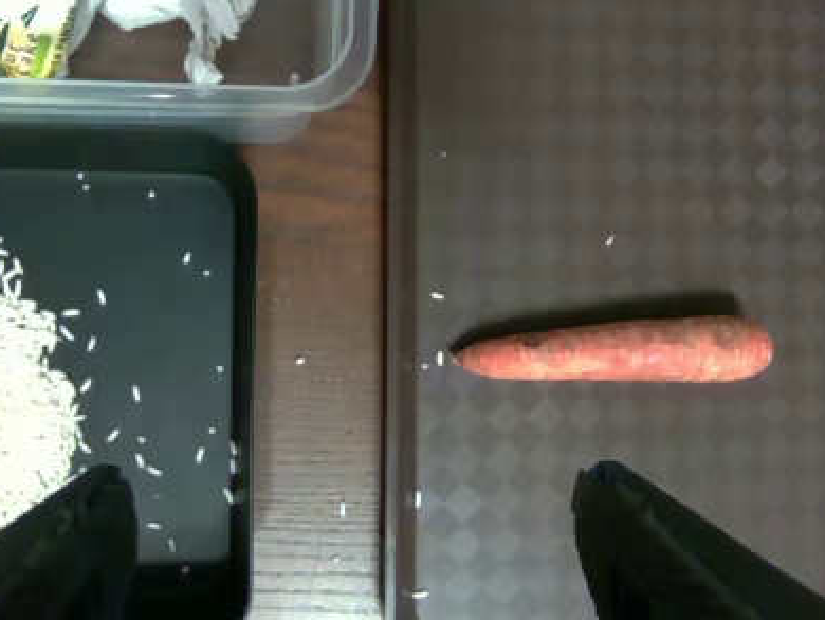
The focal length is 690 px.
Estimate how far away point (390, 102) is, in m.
0.29
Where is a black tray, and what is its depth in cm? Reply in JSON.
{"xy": [106, 235], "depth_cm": 27.3}
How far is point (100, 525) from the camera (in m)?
0.08
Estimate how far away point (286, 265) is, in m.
0.28
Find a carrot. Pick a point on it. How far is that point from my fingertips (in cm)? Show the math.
Where the fingertips would meet: at (343, 500), depth ≈ 9.5 cm
Carrot: at (699, 350), depth ≈ 27.2 cm
Ahead = object depth - fingertip depth = 27.2 - 9.5 = 17.7 cm
Right of the fingertips ≈ 14.0 cm
Down from the fingertips ≈ 0.3 cm
Straight-line distance = √(ahead² + right² + down²) = √(17.7² + 14.0² + 0.3²) = 22.6 cm
